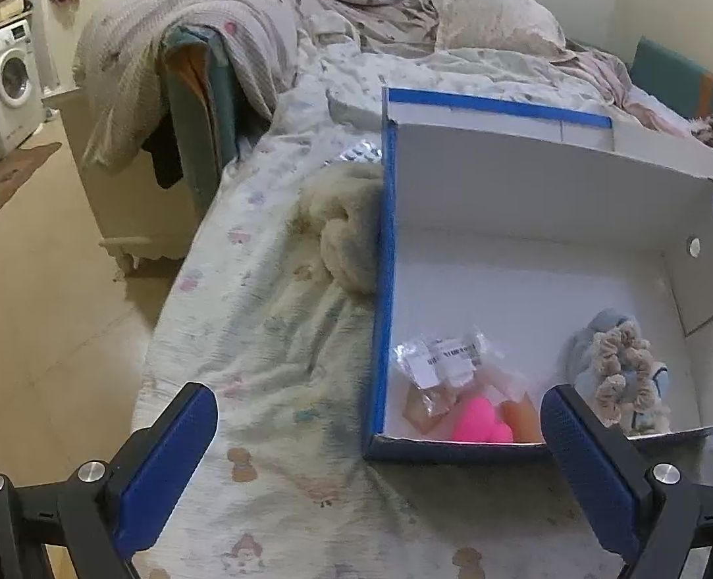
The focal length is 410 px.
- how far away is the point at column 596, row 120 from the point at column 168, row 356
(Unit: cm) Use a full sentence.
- distance from the point at column 168, row 356 to the point at column 596, row 120 is roughly 61.5 cm
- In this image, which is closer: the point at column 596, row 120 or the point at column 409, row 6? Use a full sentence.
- Of the point at column 596, row 120 and the point at column 409, row 6, nearest the camera position is the point at column 596, row 120.
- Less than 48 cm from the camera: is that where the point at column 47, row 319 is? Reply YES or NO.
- NO
